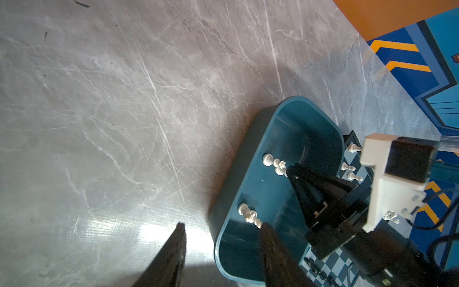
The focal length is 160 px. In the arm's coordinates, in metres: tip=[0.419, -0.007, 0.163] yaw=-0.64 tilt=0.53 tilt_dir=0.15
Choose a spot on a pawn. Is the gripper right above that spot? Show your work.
Pawn: pixel (351, 174)
Spot straight below the gripper: (181, 168)
Error right in the image: about 0.357 m
Error up in the image: about -0.044 m
Image right, in the arm's axes = (cos(yaw), sin(yaw)) = (cos(-0.64), sin(-0.64)) = (0.802, -0.597)
Image up, in the arm's axes = (-sin(yaw), cos(yaw)) = (0.597, 0.802)
Move = error right * image right + error up * image up = 0.357 * (0.802, -0.597) + (-0.044) * (0.597, 0.802) = (0.260, -0.248) m
New position = tip + move = (0.419, -0.007) + (0.260, -0.248) = (0.679, -0.255) m
Distance to move = sqrt(0.260^2 + (-0.248)^2) = 0.359 m
Lined up (within 0.02 m)? 0.359 >= 0.02, so no
